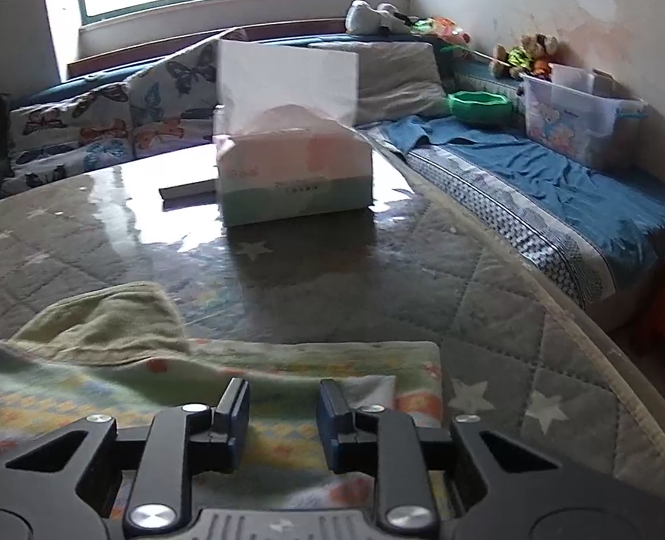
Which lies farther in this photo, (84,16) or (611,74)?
(84,16)

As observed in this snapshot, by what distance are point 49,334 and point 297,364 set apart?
14.2 centimetres

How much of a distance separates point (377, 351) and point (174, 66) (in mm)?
1801

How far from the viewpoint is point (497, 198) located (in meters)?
1.086

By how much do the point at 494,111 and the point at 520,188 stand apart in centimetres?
61.1

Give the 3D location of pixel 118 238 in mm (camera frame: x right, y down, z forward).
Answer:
(-174, -27, 326)

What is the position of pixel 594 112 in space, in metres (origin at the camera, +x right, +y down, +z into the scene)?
(0.864, -0.509, 1.165)

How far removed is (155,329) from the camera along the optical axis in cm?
20.3

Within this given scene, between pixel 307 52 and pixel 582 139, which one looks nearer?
pixel 307 52

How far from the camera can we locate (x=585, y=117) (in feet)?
3.933

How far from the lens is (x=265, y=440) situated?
151mm

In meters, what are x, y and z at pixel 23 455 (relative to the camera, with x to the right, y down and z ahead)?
(-0.056, 0.035, 0.060)

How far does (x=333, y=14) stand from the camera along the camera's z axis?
2.390 meters

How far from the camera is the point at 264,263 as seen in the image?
283 mm

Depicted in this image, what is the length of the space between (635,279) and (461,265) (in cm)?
89.4

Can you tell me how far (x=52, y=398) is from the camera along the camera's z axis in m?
0.154

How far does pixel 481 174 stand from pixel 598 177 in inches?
15.82

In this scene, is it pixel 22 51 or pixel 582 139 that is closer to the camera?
pixel 582 139

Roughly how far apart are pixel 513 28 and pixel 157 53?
177.8cm

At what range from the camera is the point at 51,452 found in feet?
0.218

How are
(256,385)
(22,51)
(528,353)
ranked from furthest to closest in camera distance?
(22,51) > (528,353) > (256,385)

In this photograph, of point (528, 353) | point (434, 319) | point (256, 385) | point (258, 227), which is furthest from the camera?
point (258, 227)

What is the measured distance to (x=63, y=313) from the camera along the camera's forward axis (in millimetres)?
217
